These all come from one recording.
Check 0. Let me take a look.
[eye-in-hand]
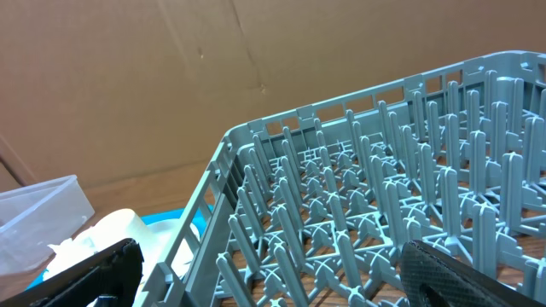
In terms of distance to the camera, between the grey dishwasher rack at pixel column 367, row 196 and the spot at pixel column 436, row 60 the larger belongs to the spot at pixel column 436, row 60.
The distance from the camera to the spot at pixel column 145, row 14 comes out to 55.6cm.
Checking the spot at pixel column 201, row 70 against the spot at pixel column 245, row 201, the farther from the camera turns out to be the spot at pixel column 201, row 70.
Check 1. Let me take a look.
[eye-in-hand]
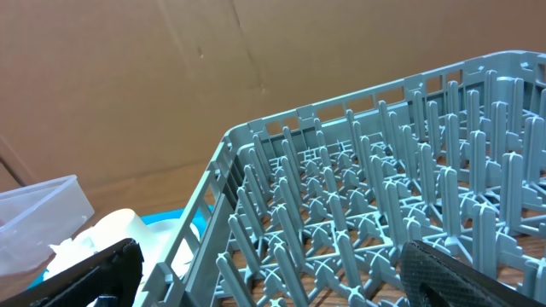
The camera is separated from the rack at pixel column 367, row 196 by 38.6cm.
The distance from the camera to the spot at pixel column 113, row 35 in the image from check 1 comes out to 58.5cm.
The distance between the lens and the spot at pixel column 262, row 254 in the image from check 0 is 34.8cm.
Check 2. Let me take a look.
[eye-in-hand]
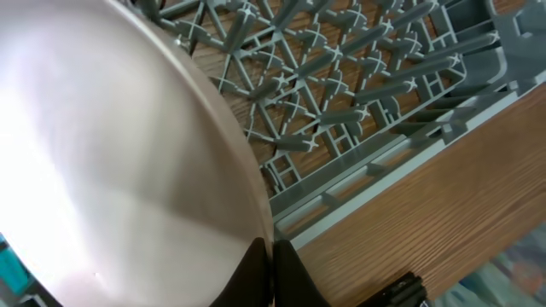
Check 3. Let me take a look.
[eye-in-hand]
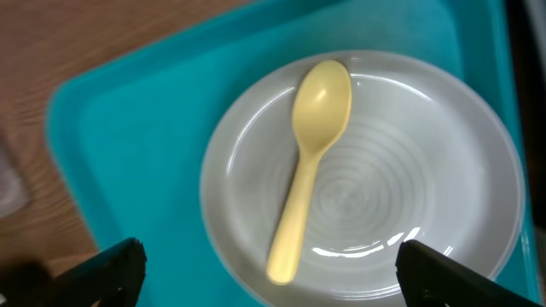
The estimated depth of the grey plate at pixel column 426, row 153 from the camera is 16.7cm.
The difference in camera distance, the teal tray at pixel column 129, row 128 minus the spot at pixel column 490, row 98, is 6.0cm.
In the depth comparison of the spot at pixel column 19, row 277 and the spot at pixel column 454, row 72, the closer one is the spot at pixel column 454, row 72.
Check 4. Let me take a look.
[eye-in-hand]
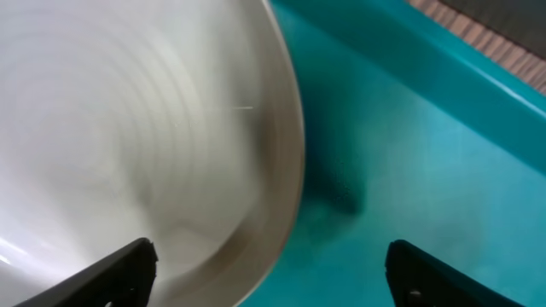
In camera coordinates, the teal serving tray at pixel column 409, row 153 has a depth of 10.6cm.
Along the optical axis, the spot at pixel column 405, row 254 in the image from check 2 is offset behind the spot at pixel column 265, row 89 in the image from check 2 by 8.1cm.
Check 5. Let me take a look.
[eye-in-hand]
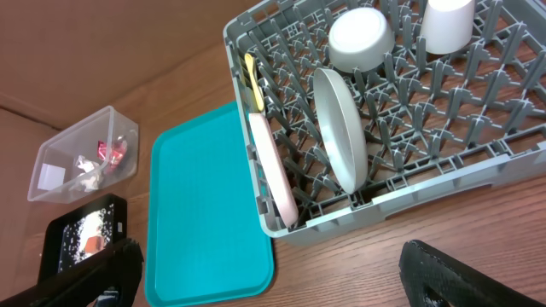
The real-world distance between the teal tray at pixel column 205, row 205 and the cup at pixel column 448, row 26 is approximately 54.2cm.
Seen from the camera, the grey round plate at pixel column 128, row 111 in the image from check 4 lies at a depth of 10.6cm.
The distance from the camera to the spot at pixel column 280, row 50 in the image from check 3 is 17.1cm.
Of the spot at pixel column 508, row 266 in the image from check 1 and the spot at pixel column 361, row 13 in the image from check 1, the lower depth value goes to the spot at pixel column 508, row 266 in the image from check 1.
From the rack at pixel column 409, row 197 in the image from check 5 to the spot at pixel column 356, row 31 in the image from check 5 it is 29.4cm.
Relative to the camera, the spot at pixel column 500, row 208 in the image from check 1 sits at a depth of 26.7cm.
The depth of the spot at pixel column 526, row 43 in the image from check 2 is 28.0cm.
